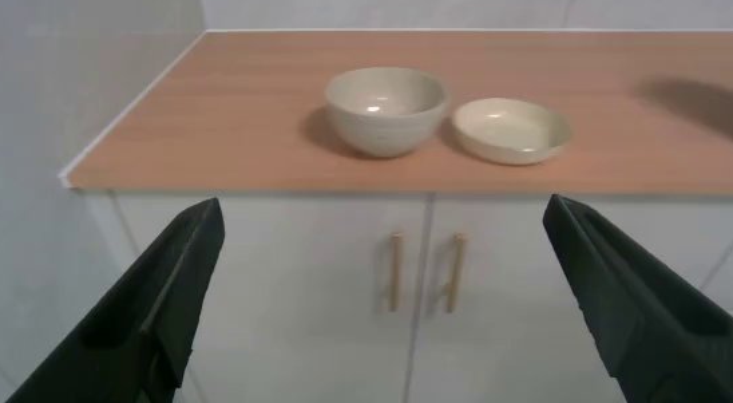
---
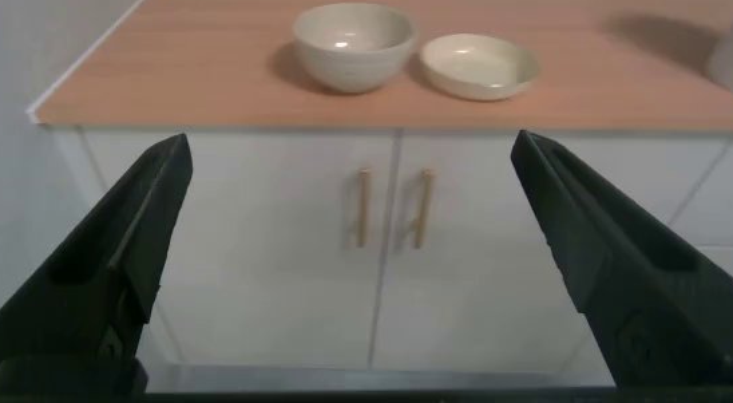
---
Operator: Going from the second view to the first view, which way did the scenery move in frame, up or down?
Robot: down
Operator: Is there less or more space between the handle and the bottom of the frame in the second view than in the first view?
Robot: more
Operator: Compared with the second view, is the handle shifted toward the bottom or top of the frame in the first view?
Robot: bottom
